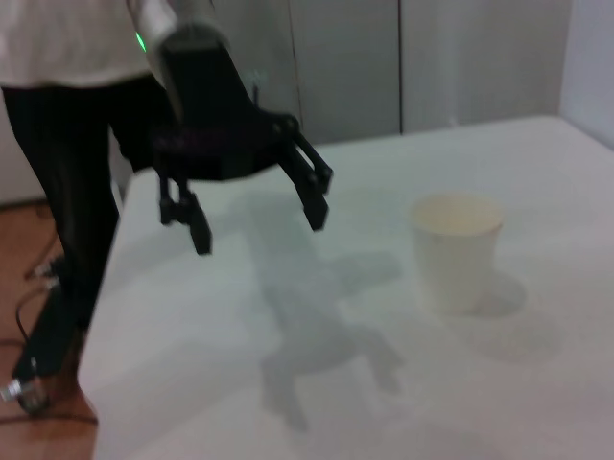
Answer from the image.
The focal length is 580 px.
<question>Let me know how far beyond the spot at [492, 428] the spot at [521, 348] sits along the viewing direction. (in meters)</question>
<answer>Roughly 0.064 m.</answer>
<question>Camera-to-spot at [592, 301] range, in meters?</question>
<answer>Roughly 0.507 m.</answer>
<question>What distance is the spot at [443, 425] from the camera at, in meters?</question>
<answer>Roughly 0.403 m.</answer>
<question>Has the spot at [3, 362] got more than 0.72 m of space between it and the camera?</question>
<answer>Yes.</answer>
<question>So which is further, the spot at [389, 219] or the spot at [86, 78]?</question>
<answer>The spot at [86, 78].</answer>
